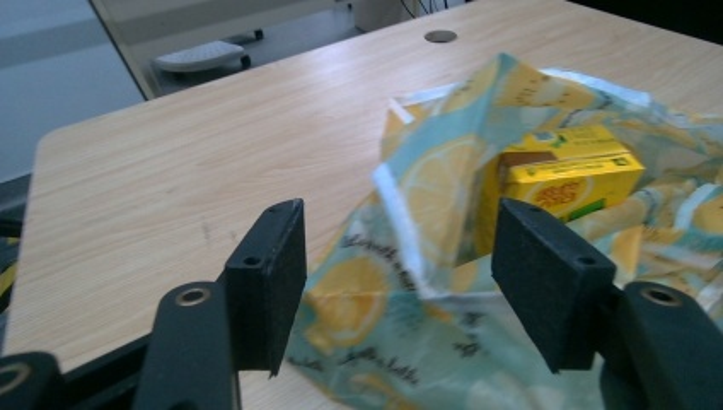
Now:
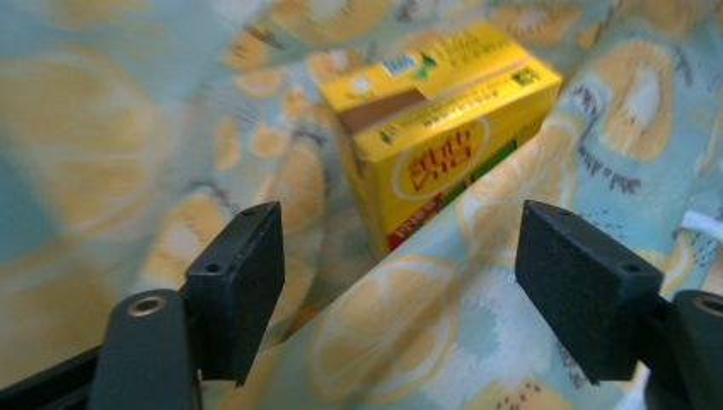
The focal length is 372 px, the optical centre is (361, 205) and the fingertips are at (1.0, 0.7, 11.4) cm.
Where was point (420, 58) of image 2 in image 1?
[556, 135]
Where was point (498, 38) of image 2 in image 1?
[608, 137]
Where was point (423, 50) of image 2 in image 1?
[559, 132]
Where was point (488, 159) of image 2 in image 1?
[584, 207]
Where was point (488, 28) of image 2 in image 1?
[603, 131]
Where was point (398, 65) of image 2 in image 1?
[542, 136]
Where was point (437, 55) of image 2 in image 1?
[567, 136]
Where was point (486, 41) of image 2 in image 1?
[600, 137]
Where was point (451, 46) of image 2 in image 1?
[577, 134]
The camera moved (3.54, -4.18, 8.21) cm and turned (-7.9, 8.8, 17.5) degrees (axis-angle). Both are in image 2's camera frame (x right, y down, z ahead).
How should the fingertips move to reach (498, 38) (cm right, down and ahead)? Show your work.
In image 1: (608, 137)
Lens distortion: small
With the camera's turn undone = (608, 137) rotated by (7.9, -8.8, -17.5) degrees = (505, 29)
Shift in y = 29 − 38 = -9 px, too small to triangulate
Depth ≈ 12.0 cm
Right of the camera = (x − centre x) × depth ÷ focal length = (498 − 361) × 12.0 ÷ 372 = 4.4 cm
Down from the camera = (y − centre y) × depth ÷ focal length = (38 − 205) × 12.0 ÷ 372 = -5.4 cm
From the fingertips = (right, down, depth) − fingertips = (4.4, -5.4, 12.0) − (1.0, 0.7, 11.4) = (3.4, -6.1, 0.6) cm
Is that point where the fingertips would close? no
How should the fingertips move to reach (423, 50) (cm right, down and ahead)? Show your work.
In image 1: (559, 132)
Lens distortion: small, but the parallax is too slight for a reliable depth
Depth ≈ 12.1 cm
Right of the camera = (x − centre x) × depth ÷ focal length = (423 − 361) × 12.1 ÷ 372 = 2.0 cm
Down from the camera = (y − centre y) × depth ÷ focal length = (50 − 205) × 12.1 ÷ 372 = -5.0 cm
From the fingertips = (right, down, depth) − fingertips = (2.0, -5.0, 12.1) − (1.0, 0.7, 11.4) = (1.0, -5.7, 0.7) cm
Is that point where the fingertips would close? no
